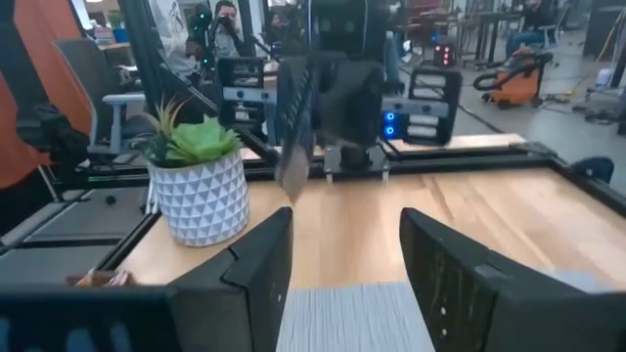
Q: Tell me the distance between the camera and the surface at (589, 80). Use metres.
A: 3.969 m
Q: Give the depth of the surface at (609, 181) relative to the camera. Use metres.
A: 0.535 m
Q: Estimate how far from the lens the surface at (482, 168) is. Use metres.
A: 0.607 m
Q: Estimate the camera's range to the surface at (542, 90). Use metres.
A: 3.850 m
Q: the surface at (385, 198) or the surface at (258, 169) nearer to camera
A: the surface at (385, 198)
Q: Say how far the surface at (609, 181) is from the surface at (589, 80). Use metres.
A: 4.705 m
